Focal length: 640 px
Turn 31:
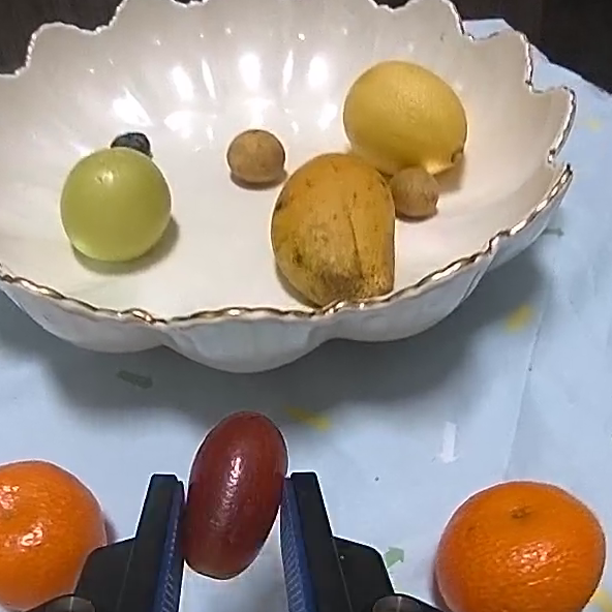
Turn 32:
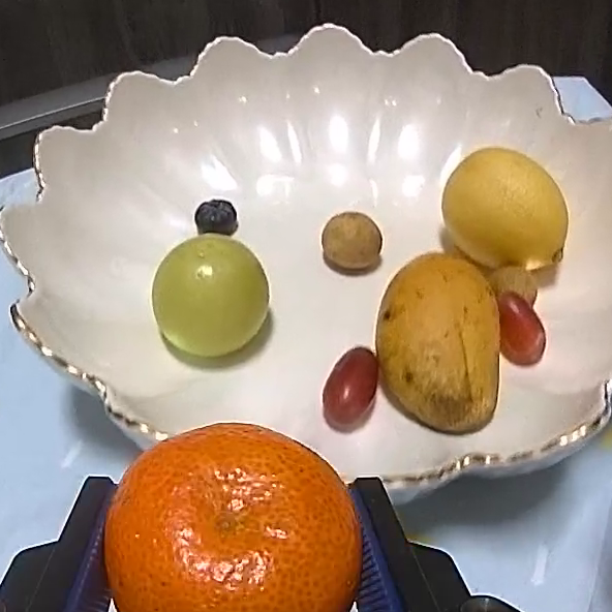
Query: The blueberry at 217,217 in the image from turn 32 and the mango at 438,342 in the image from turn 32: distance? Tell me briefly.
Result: Approximately 13.5 cm.
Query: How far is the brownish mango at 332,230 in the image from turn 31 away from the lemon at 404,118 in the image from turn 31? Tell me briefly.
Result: Straight line: 7.7 cm.
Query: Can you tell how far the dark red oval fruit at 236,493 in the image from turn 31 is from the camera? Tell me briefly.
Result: Close to 11.5 cm.
